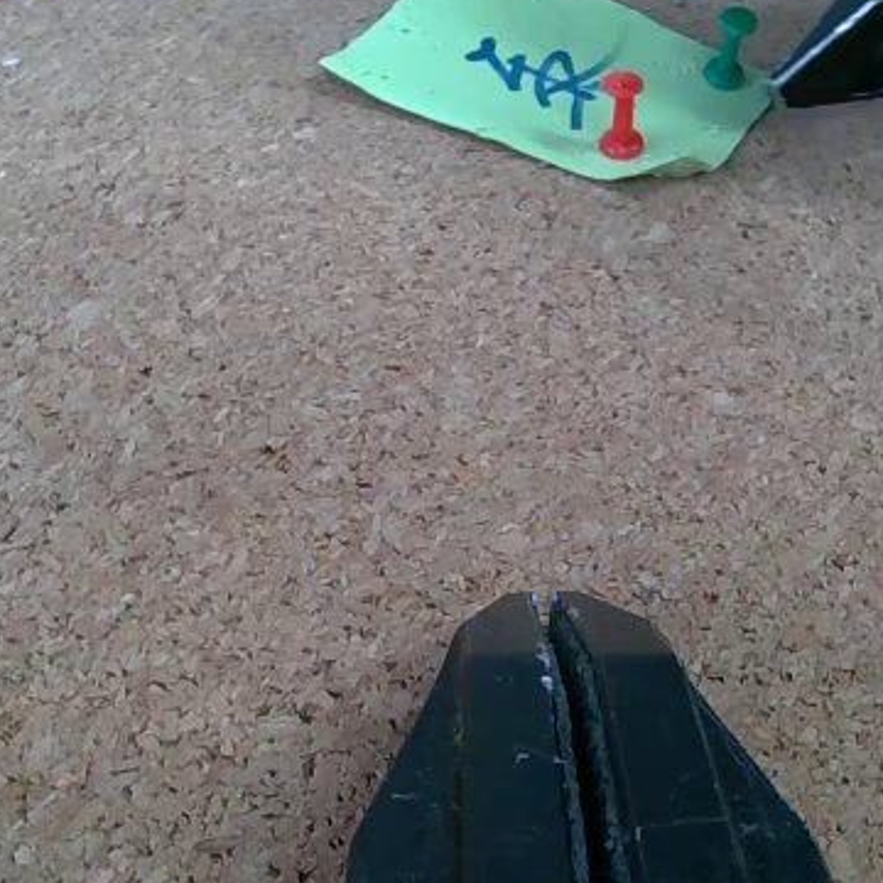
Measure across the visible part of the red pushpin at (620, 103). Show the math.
Physical size ≈ 1.4 cm
Opposite edges: (620, 72), (620, 160)
Size in the image = 160 - 72 = 88 px
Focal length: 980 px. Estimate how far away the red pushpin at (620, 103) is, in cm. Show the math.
Distance = focal length * physical size / size in the image = 980 * 1.4 / 88 = 15.6 cm
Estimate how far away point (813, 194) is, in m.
0.159
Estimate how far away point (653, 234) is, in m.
0.151
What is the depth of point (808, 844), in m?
0.065
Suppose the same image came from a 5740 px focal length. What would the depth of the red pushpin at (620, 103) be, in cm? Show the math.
Distance = focal length * physical size / size in the image = 5740 * 1.4 / 88 = 91.3 cm
